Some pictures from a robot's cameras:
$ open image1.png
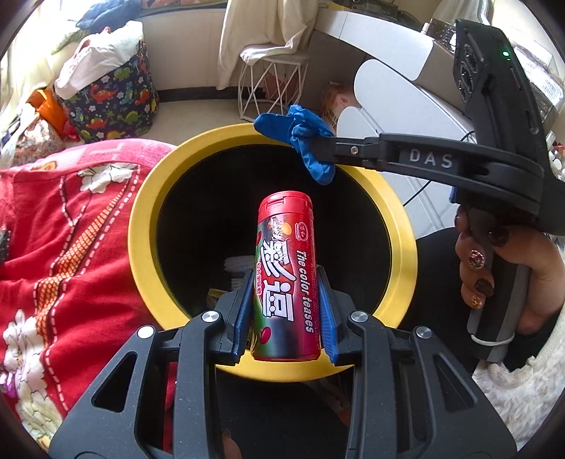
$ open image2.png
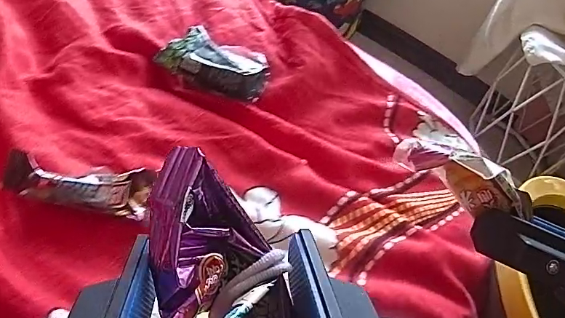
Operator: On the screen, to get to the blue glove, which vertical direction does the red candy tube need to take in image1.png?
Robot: up
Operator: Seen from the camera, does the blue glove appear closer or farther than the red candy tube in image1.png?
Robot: farther
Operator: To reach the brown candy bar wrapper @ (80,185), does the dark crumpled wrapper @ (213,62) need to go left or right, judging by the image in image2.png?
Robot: left
